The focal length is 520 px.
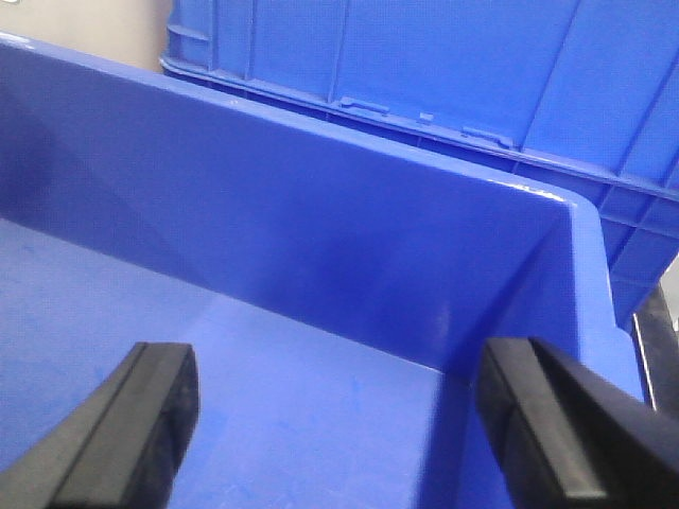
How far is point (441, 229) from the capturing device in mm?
344

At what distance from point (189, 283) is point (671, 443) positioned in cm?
41.3

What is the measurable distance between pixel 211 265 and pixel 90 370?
114 mm

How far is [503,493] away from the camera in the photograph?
0.19m

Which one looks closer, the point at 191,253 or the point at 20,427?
the point at 20,427

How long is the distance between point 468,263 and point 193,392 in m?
0.27

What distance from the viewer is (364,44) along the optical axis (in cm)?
36.1

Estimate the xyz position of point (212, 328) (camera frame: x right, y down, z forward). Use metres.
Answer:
(-0.099, 0.071, 0.414)

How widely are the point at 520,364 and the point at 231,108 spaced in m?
0.29

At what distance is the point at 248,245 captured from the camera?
15.75 inches

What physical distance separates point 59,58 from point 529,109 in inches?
12.75

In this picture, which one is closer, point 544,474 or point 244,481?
point 544,474

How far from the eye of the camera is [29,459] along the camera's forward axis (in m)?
0.07

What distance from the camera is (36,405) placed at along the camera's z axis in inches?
13.59

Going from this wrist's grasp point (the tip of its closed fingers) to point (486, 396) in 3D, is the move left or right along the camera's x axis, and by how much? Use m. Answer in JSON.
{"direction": "right", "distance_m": 0.029}

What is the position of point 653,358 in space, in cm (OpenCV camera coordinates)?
(23.9, 9.2, 40.2)

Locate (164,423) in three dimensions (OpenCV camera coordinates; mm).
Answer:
(-28, 30, 86)

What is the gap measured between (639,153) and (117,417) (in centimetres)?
36.7

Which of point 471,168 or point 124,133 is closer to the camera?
point 471,168

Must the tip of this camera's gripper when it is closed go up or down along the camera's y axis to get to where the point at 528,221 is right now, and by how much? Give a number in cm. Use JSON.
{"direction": "up", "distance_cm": 4.0}

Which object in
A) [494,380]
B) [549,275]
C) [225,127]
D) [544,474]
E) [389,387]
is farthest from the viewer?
[389,387]

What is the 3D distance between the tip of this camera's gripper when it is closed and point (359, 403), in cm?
27.7

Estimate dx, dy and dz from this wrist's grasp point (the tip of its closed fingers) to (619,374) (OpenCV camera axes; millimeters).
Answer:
(105, 21, 77)

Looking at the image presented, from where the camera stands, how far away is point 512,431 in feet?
0.29

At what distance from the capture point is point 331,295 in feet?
1.32

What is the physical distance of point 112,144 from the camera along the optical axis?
0.39 m

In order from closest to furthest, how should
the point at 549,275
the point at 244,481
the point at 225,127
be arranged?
the point at 549,275 → the point at 244,481 → the point at 225,127
